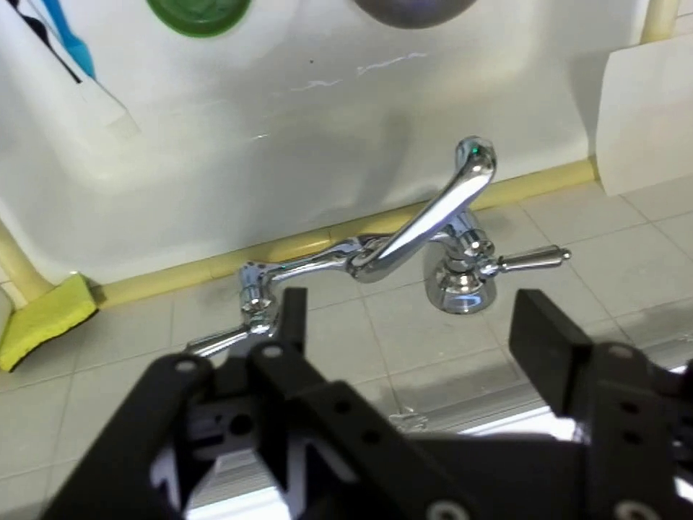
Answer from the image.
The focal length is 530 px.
Measured from the camera, the faucet at (427, 220) is 41.0 cm away.
The camera sees the surface at (79, 195) at a depth of 66.9 cm.
Looking through the camera, the surface at (57, 331) is about 55.9 cm away.
In this image, the depth of the surface at (352, 101) is roughly 71.2 cm.
The image puts the surface at (562, 355) at a depth of 13.7 cm.
The surface at (499, 177) has a depth from the camera of 66.5 cm.
The vector from the faucet at (427, 220) to the surface at (79, 195) has a length of 48.7 cm.
Between the surface at (380, 427) and the surface at (373, 370), the one more in the foreground is the surface at (380, 427).
